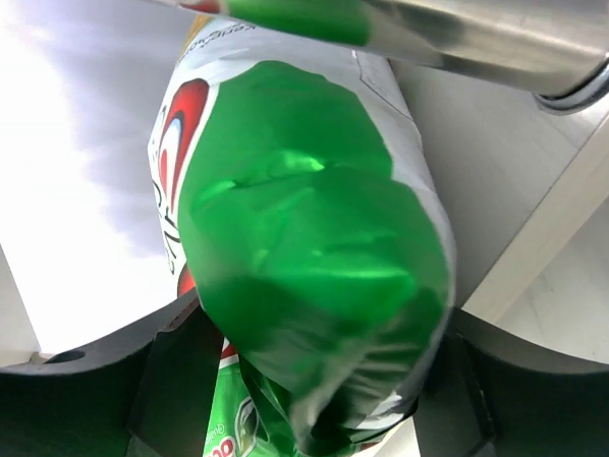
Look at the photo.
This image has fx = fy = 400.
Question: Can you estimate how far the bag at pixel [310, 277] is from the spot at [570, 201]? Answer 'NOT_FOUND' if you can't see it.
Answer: 2.7in or so.

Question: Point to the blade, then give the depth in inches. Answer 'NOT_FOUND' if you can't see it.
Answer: NOT_FOUND

